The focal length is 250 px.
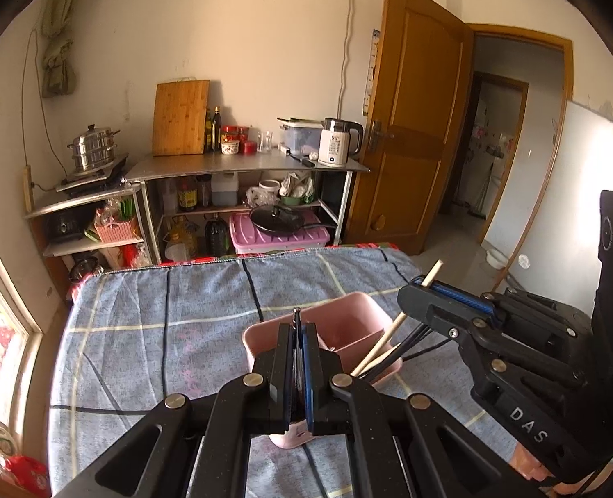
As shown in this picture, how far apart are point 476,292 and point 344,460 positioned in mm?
2020

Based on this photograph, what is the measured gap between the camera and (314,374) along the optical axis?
81mm

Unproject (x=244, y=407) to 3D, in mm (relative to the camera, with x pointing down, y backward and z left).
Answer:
(48, -64, 19)

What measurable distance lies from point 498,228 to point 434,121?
1720mm

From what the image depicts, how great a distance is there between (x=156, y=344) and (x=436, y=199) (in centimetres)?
193.9

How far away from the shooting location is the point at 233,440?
0.05 m

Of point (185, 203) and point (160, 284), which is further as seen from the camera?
point (185, 203)

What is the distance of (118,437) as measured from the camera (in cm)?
18.4

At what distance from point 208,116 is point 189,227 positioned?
2.247 feet

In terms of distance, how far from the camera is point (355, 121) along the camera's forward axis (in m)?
1.57

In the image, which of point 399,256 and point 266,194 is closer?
point 399,256

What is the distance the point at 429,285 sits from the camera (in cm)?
12.9

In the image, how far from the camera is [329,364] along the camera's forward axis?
0.09 m

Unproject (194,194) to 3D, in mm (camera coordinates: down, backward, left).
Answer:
(-326, -1347, 651)

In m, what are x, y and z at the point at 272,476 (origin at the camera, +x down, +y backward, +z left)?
(0.258, -0.198, 0.037)

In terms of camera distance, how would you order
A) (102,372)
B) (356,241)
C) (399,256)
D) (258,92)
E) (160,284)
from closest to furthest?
(102,372), (160,284), (399,256), (258,92), (356,241)

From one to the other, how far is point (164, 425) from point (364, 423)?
5.9 cm

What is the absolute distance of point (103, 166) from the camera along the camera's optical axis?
869 mm

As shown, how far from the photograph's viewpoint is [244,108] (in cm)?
129.7

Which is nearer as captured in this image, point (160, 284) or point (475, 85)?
point (160, 284)

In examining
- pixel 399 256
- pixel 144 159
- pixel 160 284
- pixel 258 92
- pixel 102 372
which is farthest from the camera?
pixel 258 92

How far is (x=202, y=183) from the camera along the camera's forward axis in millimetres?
1351

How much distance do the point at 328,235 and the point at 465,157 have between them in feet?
8.64
